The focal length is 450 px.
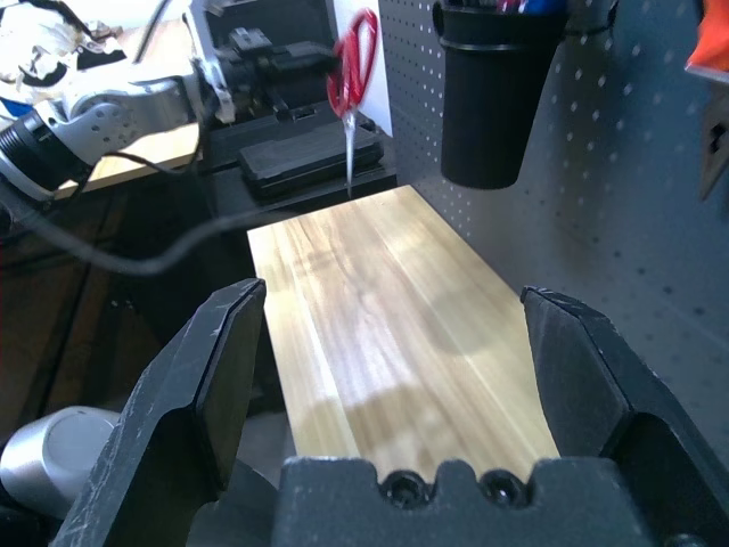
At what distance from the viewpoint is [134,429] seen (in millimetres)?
72

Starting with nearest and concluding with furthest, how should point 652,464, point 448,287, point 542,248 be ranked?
point 652,464 → point 542,248 → point 448,287

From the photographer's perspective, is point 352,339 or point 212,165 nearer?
point 352,339

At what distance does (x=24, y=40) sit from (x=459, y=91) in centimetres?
168.5

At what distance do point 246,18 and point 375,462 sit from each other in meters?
1.547

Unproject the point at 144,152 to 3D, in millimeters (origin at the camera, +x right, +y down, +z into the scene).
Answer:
(-355, -205, 753)

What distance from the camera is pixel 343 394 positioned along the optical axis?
1.481 ft

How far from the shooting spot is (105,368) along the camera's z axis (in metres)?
1.363

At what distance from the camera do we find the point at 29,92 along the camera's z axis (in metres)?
1.137

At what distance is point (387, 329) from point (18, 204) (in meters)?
0.371

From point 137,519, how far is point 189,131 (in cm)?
83.2

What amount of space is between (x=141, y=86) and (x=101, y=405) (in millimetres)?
1151

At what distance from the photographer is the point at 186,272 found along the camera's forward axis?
0.994 meters

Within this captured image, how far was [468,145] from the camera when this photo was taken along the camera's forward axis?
1.051 ft

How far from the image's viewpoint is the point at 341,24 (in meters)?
1.392

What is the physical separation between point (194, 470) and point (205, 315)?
0.104 feet

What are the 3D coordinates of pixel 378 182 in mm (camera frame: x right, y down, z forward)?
(54, -214, 1061)

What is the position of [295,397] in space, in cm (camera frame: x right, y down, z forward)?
(-6.1, 12.5, 45.8)

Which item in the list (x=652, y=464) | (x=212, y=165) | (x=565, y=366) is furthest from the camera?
(x=212, y=165)

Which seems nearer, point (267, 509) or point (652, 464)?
point (652, 464)

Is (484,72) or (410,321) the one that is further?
(410,321)

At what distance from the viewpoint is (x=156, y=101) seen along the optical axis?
379mm

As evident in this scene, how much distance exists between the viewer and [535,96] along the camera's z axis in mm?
303
